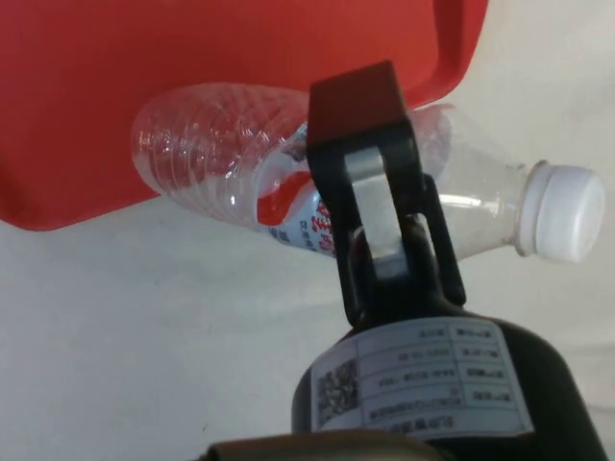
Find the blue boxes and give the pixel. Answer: I can't find the blue boxes in this picture.
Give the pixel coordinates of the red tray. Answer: [145, 58]
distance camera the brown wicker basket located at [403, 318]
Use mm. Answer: I can't spot any brown wicker basket.
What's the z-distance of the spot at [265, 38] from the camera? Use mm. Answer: Approximately 388 mm
